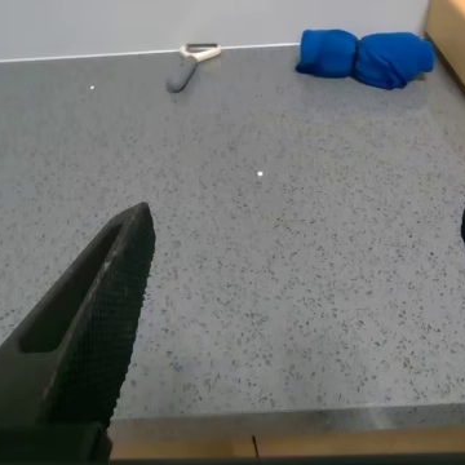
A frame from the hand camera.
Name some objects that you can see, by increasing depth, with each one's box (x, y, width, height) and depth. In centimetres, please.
- blue cloth: [296, 30, 139, 59], 51.7 cm
- gray vegetable peeler: [167, 44, 54, 49], 59.1 cm

